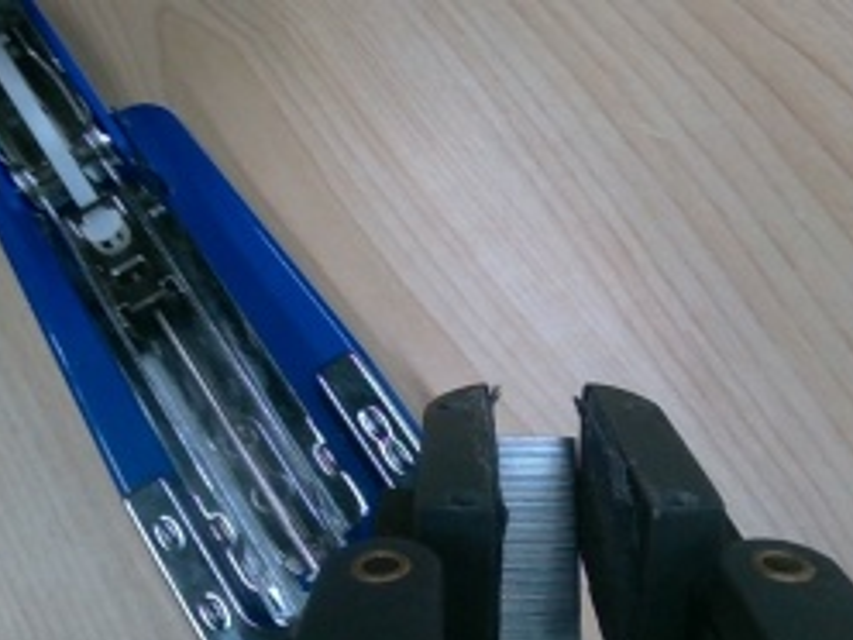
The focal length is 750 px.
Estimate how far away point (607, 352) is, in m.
0.16
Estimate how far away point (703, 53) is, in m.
0.18
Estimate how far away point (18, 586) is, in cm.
15.3
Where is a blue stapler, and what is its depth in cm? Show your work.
Position in the image: (249, 418)
Endpoints: (52, 342), (261, 223)
Apparent span = sqrt((261 - 52)**2 + (342 - 223)**2) = 241 px
True span ~ 5.0 cm
Depth = focal length * true span / apparent span = 750 * 5.0 / 241 = 15.6 cm
